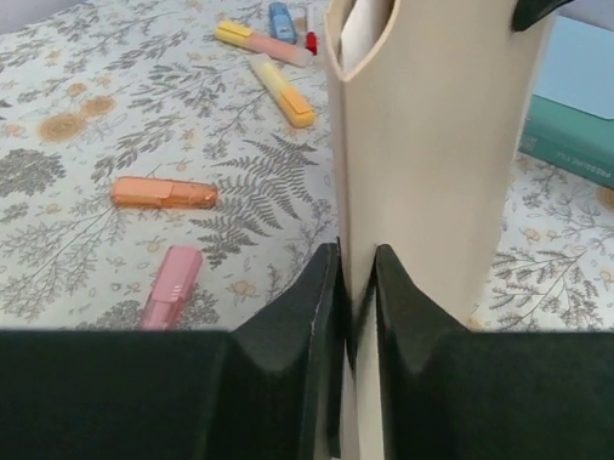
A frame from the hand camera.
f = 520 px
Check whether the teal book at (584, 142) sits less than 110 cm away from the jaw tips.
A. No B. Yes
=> B. Yes
